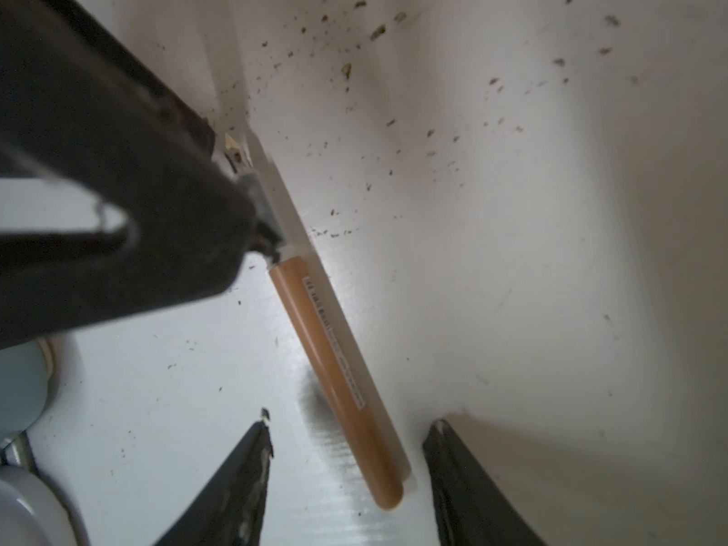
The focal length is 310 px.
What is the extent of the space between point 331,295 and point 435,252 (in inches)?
1.44

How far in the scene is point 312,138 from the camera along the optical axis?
3.93 inches

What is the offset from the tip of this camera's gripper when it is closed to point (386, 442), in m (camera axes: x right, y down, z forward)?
(0.013, 0.005, 0.009)

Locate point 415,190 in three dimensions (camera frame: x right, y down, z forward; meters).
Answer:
(0.016, -0.024, 0.094)

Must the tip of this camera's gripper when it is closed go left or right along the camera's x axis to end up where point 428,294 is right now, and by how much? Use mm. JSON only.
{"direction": "right", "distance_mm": 26}

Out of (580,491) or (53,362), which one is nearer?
(580,491)

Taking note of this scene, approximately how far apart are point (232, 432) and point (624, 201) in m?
0.146

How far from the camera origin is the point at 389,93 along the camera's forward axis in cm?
9.3

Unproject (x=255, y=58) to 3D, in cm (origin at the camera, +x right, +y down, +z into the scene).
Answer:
(-3.8, -7.0, 10.2)

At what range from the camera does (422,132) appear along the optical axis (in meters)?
0.092

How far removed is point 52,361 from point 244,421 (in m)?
0.107

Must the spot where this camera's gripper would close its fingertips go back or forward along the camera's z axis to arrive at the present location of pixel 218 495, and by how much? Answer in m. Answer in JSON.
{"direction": "back", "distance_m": 0.030}

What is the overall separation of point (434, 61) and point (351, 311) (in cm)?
7.6

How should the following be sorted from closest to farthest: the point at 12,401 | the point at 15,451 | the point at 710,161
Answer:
the point at 710,161, the point at 12,401, the point at 15,451

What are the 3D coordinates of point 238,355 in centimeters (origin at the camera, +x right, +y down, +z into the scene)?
(-4.8, 2.9, 11.5)

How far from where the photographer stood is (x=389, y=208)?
0.096 m

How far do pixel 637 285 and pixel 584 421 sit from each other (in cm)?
3.7

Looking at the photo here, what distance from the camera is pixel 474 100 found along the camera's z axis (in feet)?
0.287

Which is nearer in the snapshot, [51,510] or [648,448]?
[648,448]

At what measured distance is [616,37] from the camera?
7.9 cm

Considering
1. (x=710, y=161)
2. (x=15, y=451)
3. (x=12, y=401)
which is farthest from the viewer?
(x=15, y=451)

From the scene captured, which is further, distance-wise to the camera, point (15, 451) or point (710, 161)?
point (15, 451)

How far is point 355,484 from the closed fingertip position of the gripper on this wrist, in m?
0.026

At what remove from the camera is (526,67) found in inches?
3.31

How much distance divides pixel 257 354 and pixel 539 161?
0.108m

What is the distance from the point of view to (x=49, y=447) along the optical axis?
0.484ft

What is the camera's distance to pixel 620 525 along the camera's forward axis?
3.54 inches
